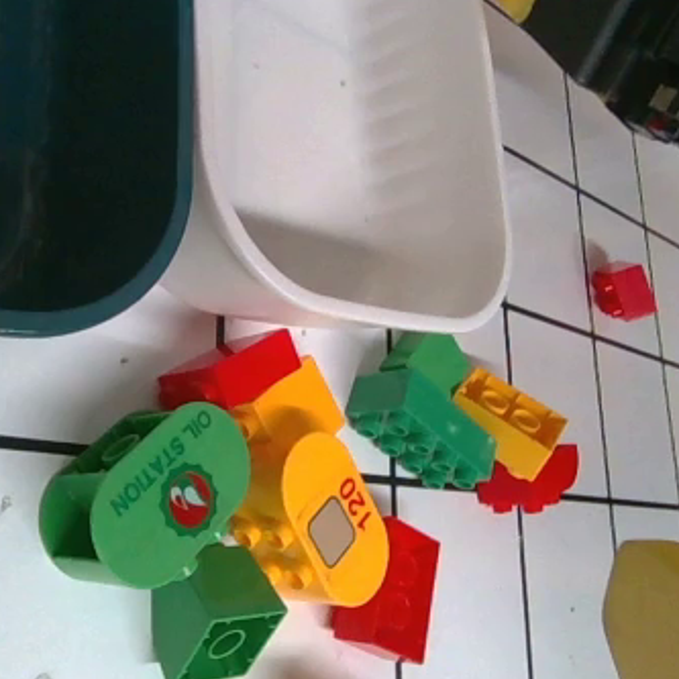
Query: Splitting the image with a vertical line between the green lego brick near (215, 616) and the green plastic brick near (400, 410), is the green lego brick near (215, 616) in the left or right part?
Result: Left.
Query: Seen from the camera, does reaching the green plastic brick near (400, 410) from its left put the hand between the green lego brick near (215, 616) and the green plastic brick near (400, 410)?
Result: Yes.
